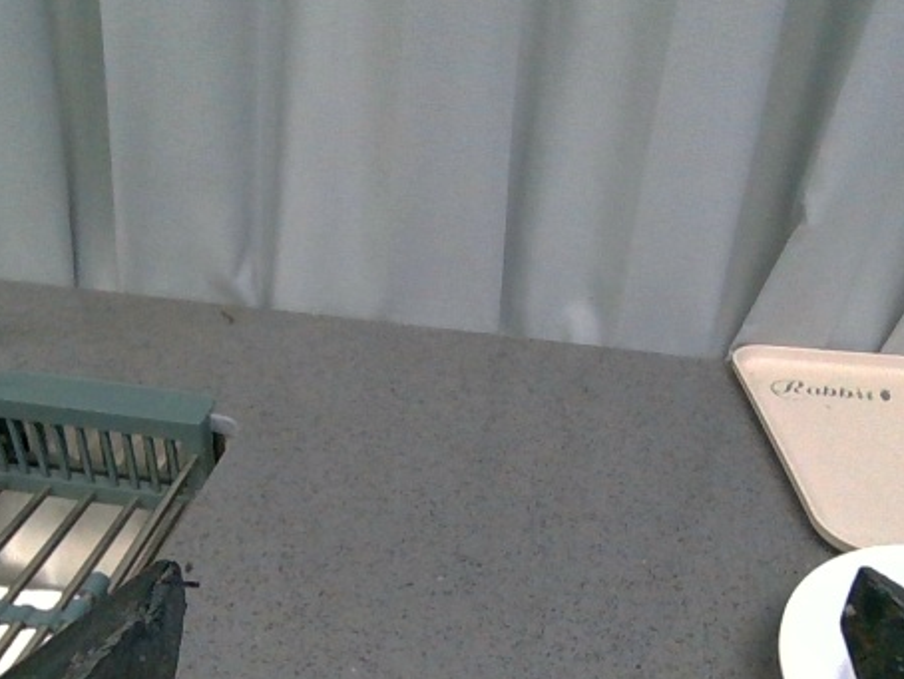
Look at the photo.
Where's the plate seen at (821, 674) relative to you, gripper frame, all three ways? (in centimetres)
The move is 17.3 centimetres right, 21.3 centimetres down and 18.9 centimetres forward.
